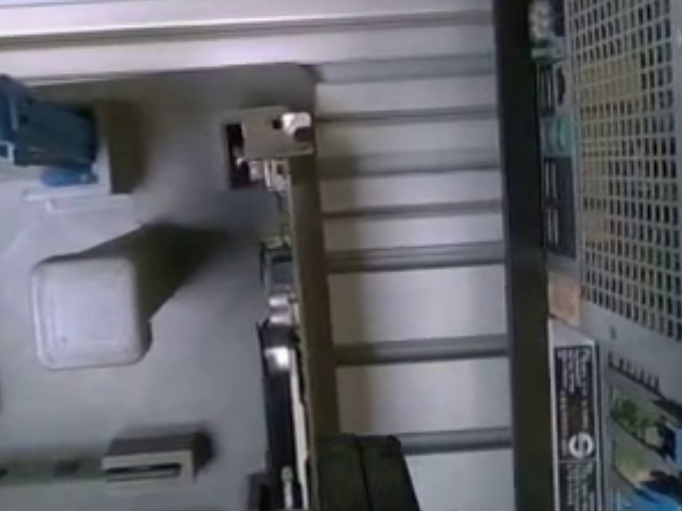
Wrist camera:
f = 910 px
Of the pair the spot at pixel (x=192, y=380) and the spot at pixel (x=132, y=346), the one farther out is the spot at pixel (x=192, y=380).
The real-world distance between the spot at pixel (x=132, y=346) and the spot at pixel (x=524, y=196) is approximately 18 cm.
Checking the spot at pixel (x=524, y=196) against the spot at pixel (x=10, y=125), the farther from the camera turns out to be the spot at pixel (x=524, y=196).
The spot at pixel (x=563, y=258) appears at a camera distance of 34 cm.
distance from the spot at pixel (x=563, y=258) to the spot at pixel (x=478, y=369) is roughly 7 cm
In the real scene, the spot at pixel (x=10, y=125) and the spot at pixel (x=54, y=392) are separated by 18 cm, point to point.
The depth at the spot at pixel (x=478, y=369) is 39 cm.
